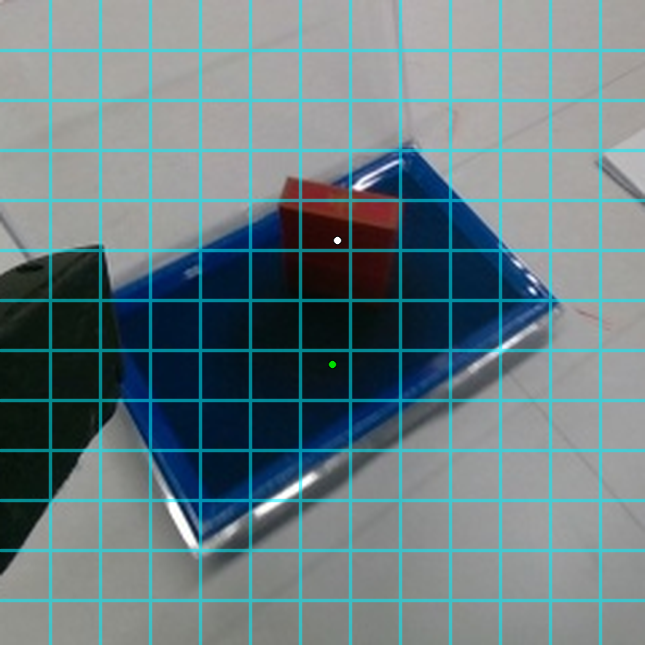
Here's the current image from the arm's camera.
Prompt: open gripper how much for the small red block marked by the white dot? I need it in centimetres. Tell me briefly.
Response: Looks like 3.3 centimetres.

